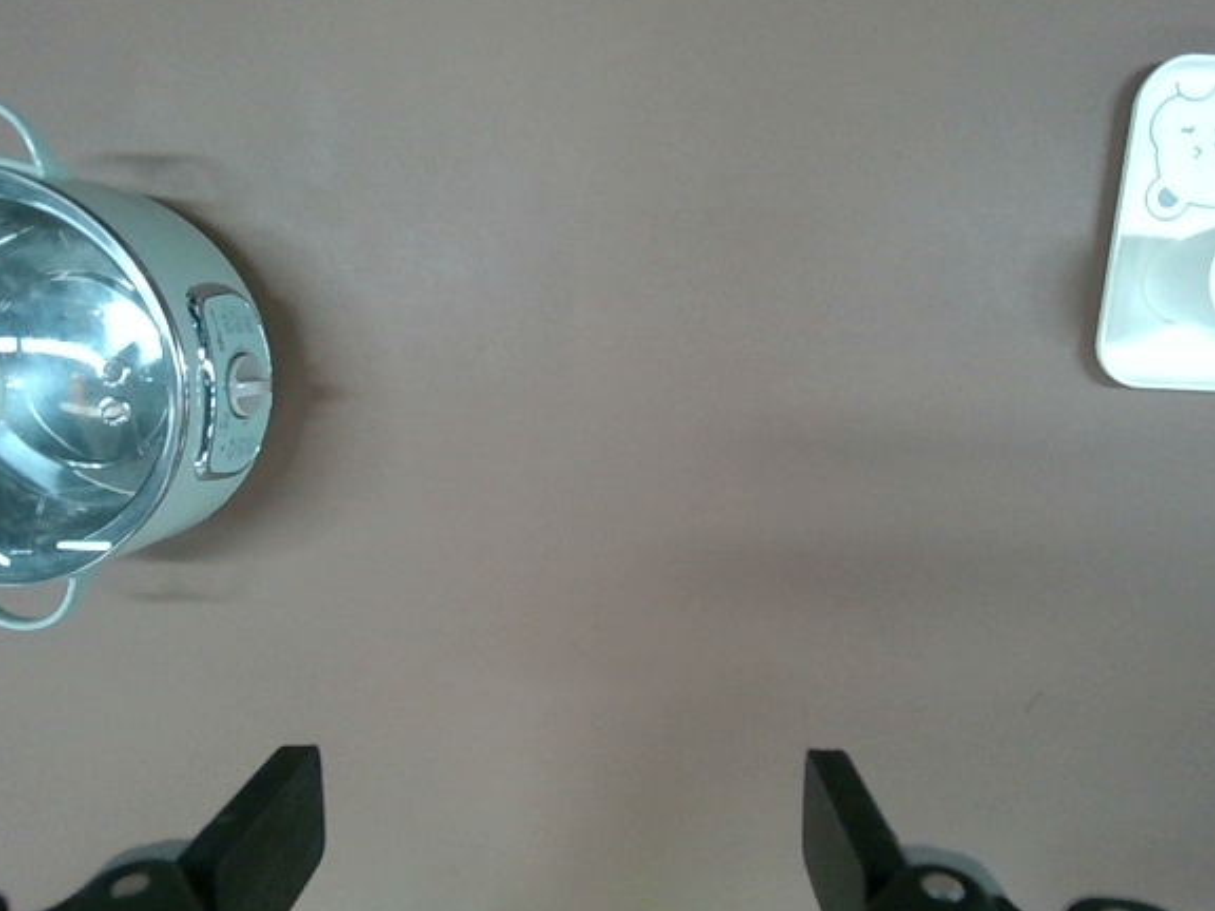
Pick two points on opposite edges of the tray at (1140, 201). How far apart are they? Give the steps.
Actual size ≈ 22.5 cm
Opposite edges: (1188, 55), (1188, 391)
Size in pixels = 391 − 55 = 336 px
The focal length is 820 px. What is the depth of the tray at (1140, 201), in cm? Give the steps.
Distance from the camera = focal length × actual size ÷ size in pixels = 820 × 22.5 ÷ 336 = 54.9 cm
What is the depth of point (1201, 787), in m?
0.65
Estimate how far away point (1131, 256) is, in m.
0.57
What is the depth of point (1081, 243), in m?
0.57
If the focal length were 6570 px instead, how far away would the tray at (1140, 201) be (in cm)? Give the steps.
Distance from the camera = focal length × actual size ÷ size in pixels = 6570 × 22.5 ÷ 336 = 440.0 cm
